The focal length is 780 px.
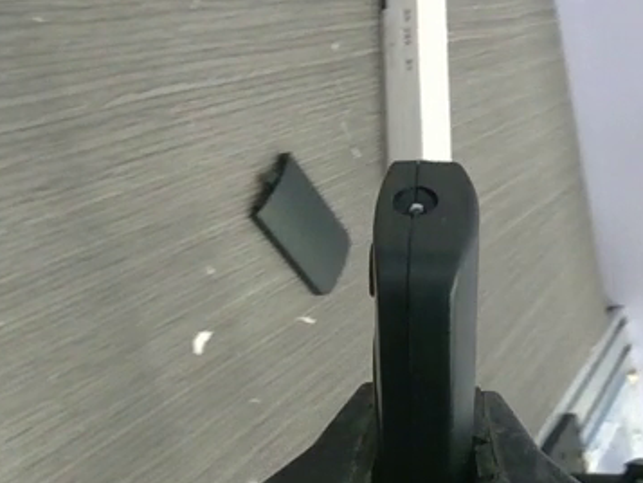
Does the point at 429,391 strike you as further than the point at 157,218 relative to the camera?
No

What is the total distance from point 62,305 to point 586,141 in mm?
583

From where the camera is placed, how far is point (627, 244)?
73.1 cm

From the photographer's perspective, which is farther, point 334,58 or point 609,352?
point 609,352

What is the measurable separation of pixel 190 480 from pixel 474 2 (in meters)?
0.390

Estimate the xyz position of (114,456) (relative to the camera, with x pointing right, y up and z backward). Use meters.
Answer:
(-0.067, -0.071, -0.262)

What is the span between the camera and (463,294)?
0.091m

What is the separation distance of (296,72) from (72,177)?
13.5 centimetres

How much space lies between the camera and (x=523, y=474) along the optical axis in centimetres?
9.1

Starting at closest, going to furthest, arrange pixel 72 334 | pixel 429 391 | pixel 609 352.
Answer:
pixel 429 391 → pixel 72 334 → pixel 609 352

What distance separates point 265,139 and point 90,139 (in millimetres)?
89

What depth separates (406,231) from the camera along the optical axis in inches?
3.68

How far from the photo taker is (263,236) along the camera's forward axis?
335mm

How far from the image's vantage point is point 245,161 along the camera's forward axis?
332mm

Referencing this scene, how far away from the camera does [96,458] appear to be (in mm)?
257

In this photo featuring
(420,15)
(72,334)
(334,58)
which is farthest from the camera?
(420,15)

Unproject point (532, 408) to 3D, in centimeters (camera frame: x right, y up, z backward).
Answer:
(15.6, -12.3, -55.3)

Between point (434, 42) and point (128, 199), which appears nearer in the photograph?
point (128, 199)

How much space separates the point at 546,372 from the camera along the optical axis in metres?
0.584

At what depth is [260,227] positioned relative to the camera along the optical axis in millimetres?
334

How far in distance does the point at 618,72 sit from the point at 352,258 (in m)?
0.432

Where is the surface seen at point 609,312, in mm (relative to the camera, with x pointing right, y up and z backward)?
(287, -70, -741)

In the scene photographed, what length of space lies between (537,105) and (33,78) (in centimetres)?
45.7
